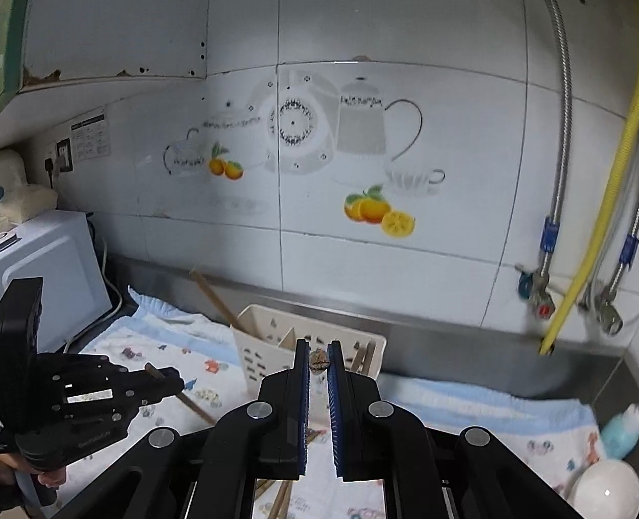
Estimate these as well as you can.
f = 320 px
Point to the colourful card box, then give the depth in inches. not in this picture
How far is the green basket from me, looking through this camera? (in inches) no green basket visible
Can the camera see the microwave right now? yes
